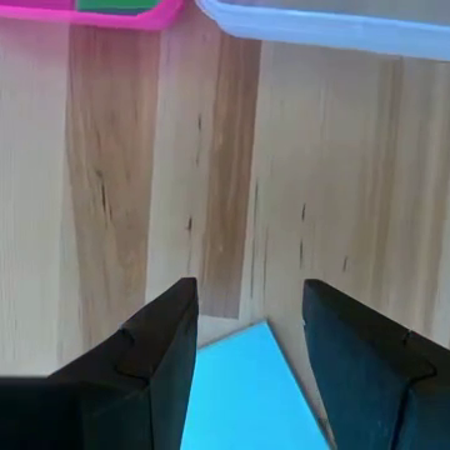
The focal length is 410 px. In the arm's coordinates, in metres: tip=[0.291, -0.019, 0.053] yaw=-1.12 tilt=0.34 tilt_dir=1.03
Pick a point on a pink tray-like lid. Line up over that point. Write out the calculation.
Pink tray-like lid: at (146, 23)
Where the gripper would land: (274, 263)
Offset right in the picture ≈ -0.049 m
Offset up in the picture ≈ 0.097 m
Picture right, in the arm's axes = (cos(yaw), sin(yaw)) = (cos(-1.12), sin(-1.12)) = (0.436, -0.900)
Picture up, in the arm's axes = (-sin(yaw), cos(yaw)) = (0.900, 0.436)
Move = offset right × picture right + offset up × picture up = -0.049 × (0.436, -0.900) + 0.097 × (0.900, 0.436) = (0.066, 0.086) m
Target = tip + move = (0.291, -0.019) + (0.066, 0.086) = (0.357, 0.067) m
Distance to move = √(0.066² + 0.086²) = 0.108 m
Lined up already (within 0.02 m)? 0.108 ≥ 0.02, so no
